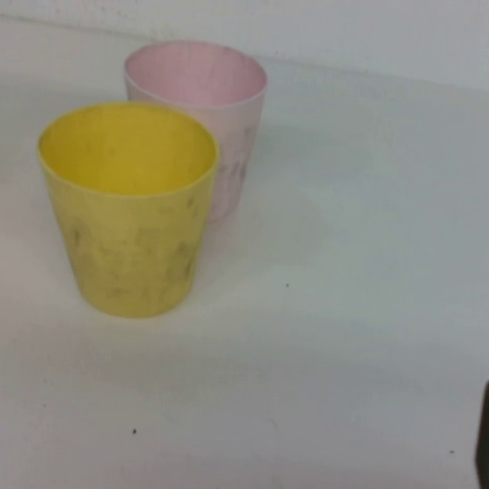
1. How far should the jaws open to grab the yellow cup @ (130, 165) in centimeters? No need to be exact. Spell it out.
Seven centimetres.
2. I'd like to know the distance between the pink cup @ (207, 80) and the yellow cup @ (130, 165). (Unit: centimeters) No need to be exact. Spell it out.
Nine centimetres.
3. Which object, the yellow cup @ (130, 165) or the pink cup @ (207, 80), has more distance to the camera?
The pink cup.
